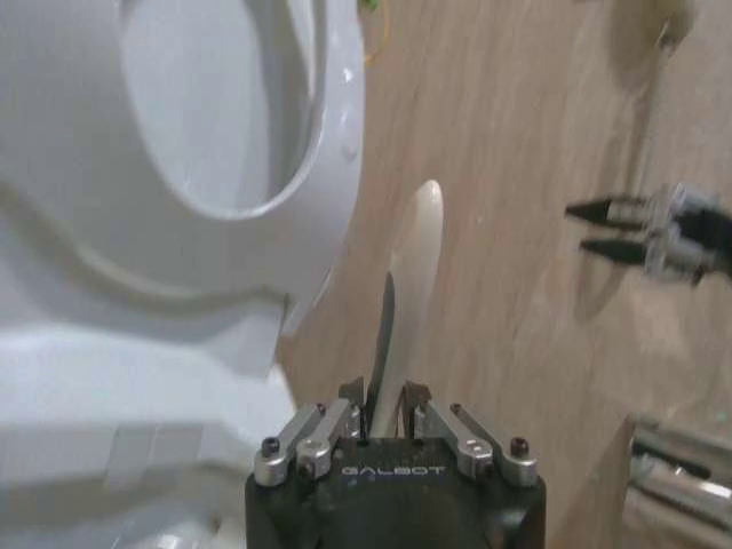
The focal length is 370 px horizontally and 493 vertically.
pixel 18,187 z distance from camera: 24.5 cm
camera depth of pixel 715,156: 56.4 cm
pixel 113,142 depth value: 26.1 cm
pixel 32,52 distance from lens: 21.9 cm
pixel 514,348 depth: 64.5 cm
